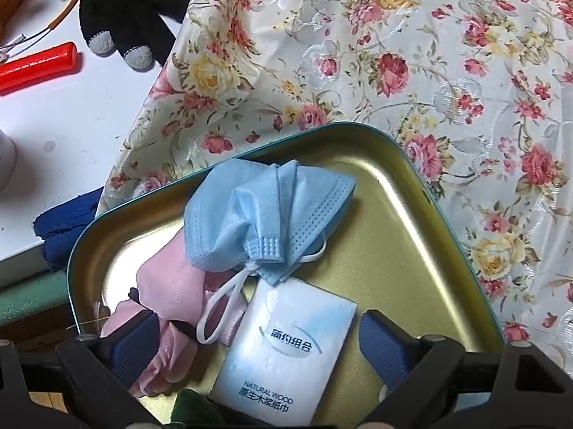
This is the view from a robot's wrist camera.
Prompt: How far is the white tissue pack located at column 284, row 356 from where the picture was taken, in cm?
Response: ~17.6 centimeters

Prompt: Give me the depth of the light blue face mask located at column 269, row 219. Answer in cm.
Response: ~16.9 centimeters

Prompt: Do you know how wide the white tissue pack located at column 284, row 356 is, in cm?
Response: ~4.9 centimeters

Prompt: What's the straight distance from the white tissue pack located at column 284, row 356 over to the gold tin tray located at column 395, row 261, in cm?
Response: ~8.7 centimeters

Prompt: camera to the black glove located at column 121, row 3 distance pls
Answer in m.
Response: ~0.277 meters

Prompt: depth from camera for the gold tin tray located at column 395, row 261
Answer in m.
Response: ~0.217 meters

